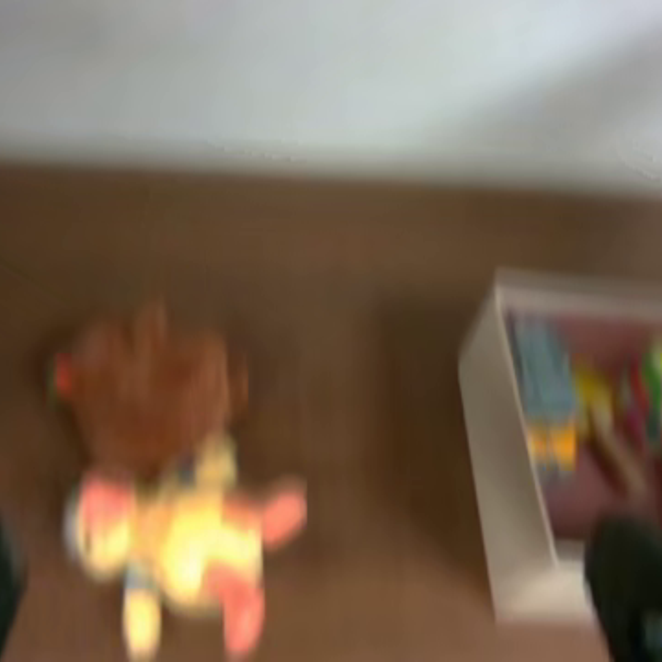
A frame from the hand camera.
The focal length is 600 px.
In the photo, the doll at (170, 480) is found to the left of the gripper.
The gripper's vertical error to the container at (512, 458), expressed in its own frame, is 15.5 cm down.
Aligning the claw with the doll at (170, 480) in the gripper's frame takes 8.5 cm left and 17.3 cm down.
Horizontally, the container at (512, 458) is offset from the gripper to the right.
